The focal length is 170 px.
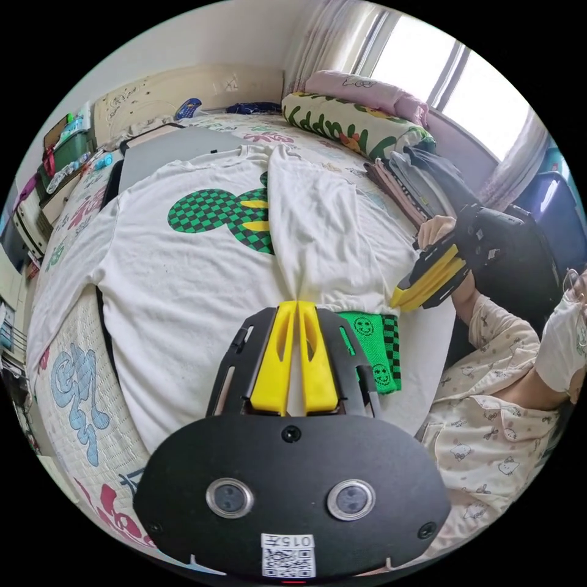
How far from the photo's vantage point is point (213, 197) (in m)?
0.35

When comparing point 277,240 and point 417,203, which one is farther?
point 417,203

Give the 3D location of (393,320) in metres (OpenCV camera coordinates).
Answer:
(0.172, 0.037, 0.274)

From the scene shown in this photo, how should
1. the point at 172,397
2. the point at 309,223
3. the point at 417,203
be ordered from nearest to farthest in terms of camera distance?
1. the point at 172,397
2. the point at 309,223
3. the point at 417,203

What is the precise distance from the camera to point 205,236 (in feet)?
0.97

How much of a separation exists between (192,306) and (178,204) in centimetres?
29.2

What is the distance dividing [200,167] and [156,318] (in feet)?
1.71

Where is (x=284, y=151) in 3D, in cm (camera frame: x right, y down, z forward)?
(-4.4, -54.8, 49.4)

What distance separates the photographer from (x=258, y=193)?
389 millimetres

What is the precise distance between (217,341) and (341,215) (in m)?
0.38

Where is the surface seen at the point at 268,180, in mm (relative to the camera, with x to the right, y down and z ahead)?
(-77, -330, 407)

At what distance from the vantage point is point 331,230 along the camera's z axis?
0.35m

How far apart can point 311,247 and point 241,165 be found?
421 millimetres

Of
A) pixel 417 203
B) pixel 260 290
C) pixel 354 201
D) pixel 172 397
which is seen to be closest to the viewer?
pixel 172 397

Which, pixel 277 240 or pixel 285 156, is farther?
pixel 285 156

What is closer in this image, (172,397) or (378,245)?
(172,397)

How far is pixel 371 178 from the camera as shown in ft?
2.21

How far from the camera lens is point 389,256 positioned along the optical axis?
377 millimetres

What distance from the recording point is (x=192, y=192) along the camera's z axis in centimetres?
35.2

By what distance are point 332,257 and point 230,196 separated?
297 mm

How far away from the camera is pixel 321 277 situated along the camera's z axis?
0.948ft

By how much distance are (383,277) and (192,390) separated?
1.250 feet

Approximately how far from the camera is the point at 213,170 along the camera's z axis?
41.4cm
